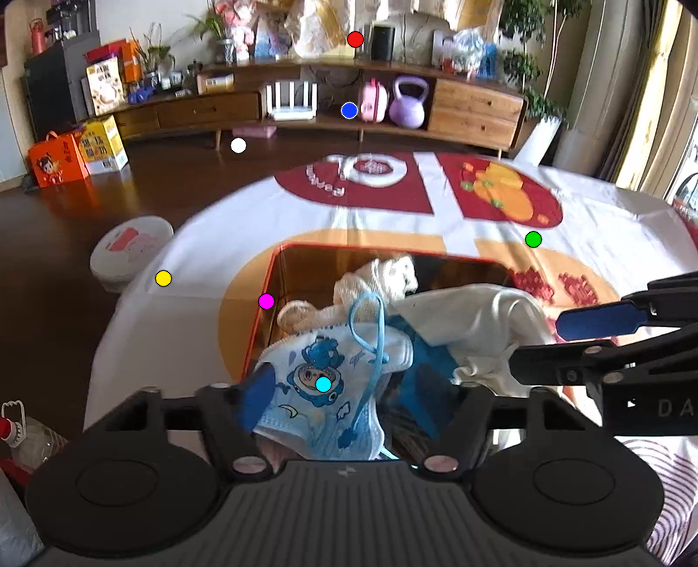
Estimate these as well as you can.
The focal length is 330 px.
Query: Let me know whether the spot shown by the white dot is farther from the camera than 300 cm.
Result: No.
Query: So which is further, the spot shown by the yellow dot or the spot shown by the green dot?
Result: The spot shown by the green dot.
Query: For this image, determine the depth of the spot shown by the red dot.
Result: 135.9 cm.
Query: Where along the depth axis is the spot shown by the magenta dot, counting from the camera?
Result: 21.1 cm.
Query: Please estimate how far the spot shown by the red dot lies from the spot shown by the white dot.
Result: 87.3 cm.
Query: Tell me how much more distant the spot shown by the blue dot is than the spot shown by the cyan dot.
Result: 143.7 cm.
